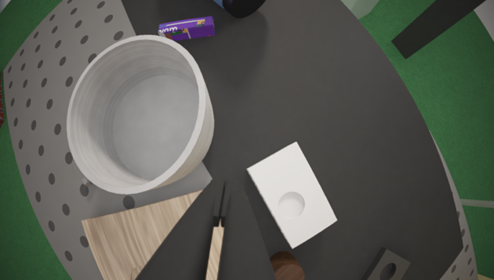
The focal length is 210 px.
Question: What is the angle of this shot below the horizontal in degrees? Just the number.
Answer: 82

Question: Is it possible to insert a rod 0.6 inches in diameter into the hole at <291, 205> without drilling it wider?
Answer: yes

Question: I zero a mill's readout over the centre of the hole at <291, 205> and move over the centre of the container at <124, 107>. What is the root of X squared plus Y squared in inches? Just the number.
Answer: 6.1

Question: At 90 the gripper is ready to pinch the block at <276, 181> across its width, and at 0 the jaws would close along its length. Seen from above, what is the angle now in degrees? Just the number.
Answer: 60

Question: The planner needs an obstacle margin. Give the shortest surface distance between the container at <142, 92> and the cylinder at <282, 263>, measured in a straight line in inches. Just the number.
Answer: 4.8

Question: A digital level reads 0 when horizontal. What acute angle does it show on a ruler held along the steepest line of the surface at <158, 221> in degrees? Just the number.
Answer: 0

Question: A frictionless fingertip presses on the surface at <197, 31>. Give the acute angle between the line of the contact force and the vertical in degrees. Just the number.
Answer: 90

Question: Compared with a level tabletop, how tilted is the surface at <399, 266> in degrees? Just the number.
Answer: 1

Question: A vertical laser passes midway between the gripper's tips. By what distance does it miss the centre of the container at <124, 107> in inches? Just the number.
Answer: 3.8

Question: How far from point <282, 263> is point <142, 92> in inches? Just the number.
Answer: 9.1

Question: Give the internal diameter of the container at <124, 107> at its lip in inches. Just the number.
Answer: 4.8

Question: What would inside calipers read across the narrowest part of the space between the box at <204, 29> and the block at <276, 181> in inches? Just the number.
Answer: 6.1

